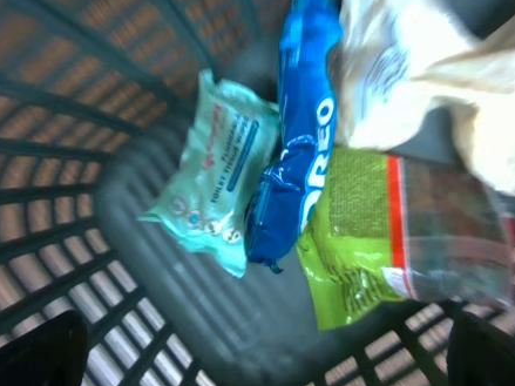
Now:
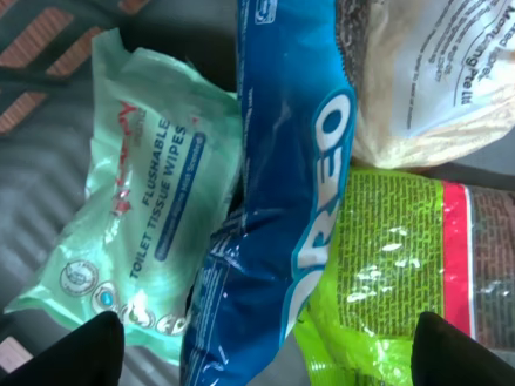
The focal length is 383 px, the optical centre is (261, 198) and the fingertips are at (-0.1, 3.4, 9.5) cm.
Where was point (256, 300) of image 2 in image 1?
[286, 198]
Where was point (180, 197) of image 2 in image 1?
[243, 155]
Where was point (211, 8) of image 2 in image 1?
[263, 66]
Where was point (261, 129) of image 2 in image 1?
[292, 111]
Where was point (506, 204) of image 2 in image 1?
[423, 169]
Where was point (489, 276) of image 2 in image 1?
[414, 202]
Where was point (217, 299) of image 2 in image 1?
[267, 196]
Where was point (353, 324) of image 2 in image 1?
[339, 232]
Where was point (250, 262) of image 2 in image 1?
[284, 177]
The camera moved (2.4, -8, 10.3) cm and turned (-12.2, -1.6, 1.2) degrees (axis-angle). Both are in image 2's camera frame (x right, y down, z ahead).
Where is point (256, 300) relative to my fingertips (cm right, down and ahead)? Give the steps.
In image 1: (286, 198)
Lens distortion: small
With the camera's turn undone = (286, 198) rotated by (12.2, 1.6, -1.2) degrees = (297, 114)
Parallax in y = 114 - 300 = -186 px
Pixels from centre = 114 - 198 = -84 px
Depth = (focal length · move down - pixels from centre · move ahead) / parallax = (383 · (-8) - (-84) · 10.3) / (-186) = (-3064 - (-865.2)) / (-186) = -2198.8 / (-186) = 11.8 cm
Right of the camera = (x - centre x) · depth / focal length = (256 - 261) · 11.8 / 383 = -0.2 cm
Down from the camera = (y - centre y) · depth / focal length = (300 - 198) · 11.8 / 383 = 3.1 cm
Offset = (right, down, depth) - fingertips = (-0.2, 3.1, 11.8) - (-0.1, 3.4, 9.5) = (-0.1, -0.3, 2.3) cm
If I closed now, would that point be between the fingertips? no
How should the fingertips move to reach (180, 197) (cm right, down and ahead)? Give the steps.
In image 1: (243, 155)
Lens distortion: small
With the camera's turn undone = (243, 155) rotated by (12.2, 1.6, -1.2) degrees = (251, 69)
Parallax in y = 69 - 197 = -128 px
Pixels from centre = 69 - 198 = -129 px
Depth = (focal length · move down - pixels from centre · move ahead) / parallax = (383 · (-8) - (-129) · 10.3) / (-128) = (-3064 - (-1328.7)) / (-128) = -1735.3 / (-128) = 13.6 cm
Right of the camera = (x - centre x) · depth / focal length = (180 - 261) · 13.6 / 383 = -2.9 cm
Down from the camera = (y - centre y) · depth / focal length = (197 - 198) · 13.6 / 383 = 0.0 cm
Offset = (right, down, depth) - fingertips = (-2.9, 0.0, 13.6) - (-0.1, 3.4, 9.5) = (-2.8, -3.4, 4.1) cm
If I closed now, would that point be between the fingertips? no
